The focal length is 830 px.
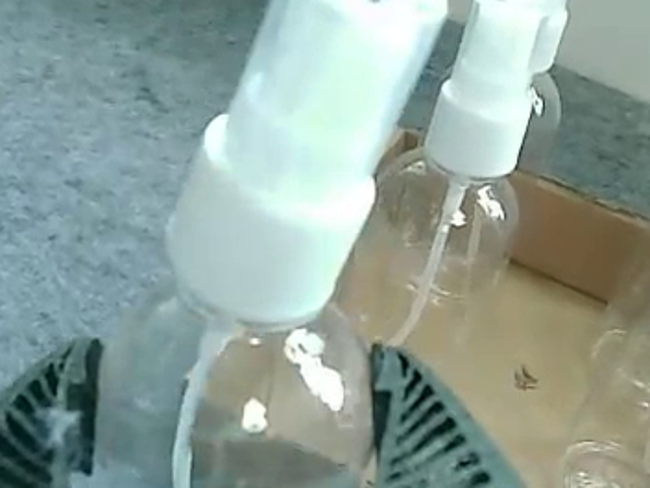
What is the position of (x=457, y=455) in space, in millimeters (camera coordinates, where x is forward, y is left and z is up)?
(101, -15, -25)

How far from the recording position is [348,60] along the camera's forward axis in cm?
8.4

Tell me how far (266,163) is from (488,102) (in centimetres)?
11.8

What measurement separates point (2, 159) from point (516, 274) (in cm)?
21.5

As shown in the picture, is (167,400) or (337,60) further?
(167,400)

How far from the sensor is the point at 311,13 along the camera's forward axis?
0.273 feet

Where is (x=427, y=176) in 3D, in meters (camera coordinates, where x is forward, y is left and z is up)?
(0.215, -0.026, 0.017)

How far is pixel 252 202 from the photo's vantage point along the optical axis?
0.094 meters

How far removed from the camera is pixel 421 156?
0.722ft

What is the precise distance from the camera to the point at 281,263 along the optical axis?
9.8 cm

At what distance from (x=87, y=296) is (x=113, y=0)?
0.224 metres

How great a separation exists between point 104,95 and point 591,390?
0.246 meters

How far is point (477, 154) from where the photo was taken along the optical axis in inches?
8.03

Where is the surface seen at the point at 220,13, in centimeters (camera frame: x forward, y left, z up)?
(45.9, 5.8, 12.9)

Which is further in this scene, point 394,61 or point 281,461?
point 281,461

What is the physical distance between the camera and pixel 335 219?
0.314 ft

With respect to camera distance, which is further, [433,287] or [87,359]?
[433,287]

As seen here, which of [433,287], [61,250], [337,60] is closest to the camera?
[337,60]

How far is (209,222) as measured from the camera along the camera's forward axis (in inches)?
3.84

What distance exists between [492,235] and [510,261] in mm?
122

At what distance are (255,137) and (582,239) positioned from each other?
25.7cm

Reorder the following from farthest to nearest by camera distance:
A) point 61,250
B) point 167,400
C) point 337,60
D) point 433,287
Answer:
point 61,250 > point 433,287 > point 167,400 > point 337,60

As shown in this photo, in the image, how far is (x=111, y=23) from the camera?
434 mm
